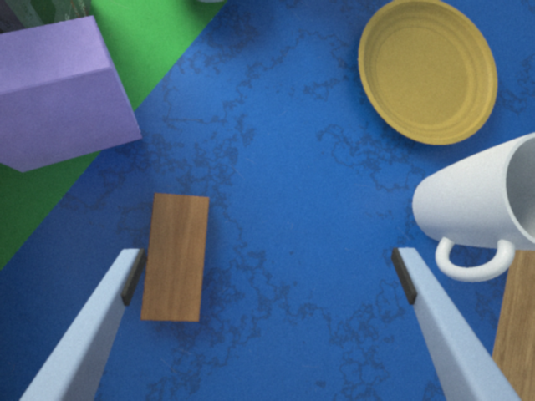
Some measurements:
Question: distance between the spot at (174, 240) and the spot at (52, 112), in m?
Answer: 0.114m

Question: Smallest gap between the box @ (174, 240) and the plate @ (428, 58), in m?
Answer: 0.164m

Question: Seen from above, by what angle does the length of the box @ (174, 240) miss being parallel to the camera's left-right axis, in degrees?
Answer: 86°

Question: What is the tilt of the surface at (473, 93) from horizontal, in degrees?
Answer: 24°

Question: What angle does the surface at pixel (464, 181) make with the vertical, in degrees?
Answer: 3°

